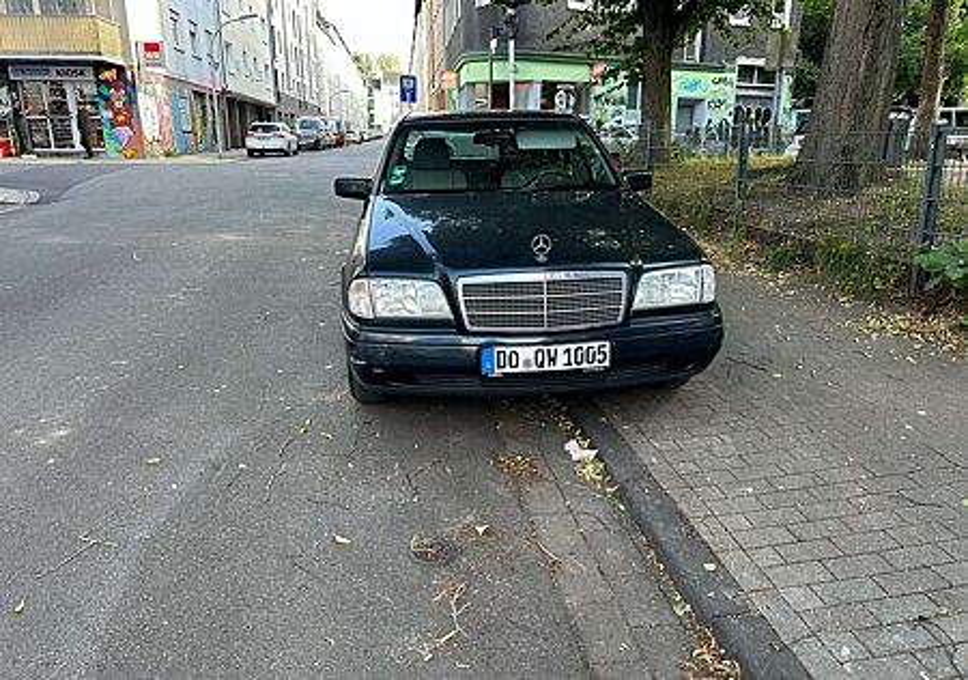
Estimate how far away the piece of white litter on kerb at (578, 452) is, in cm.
396.5
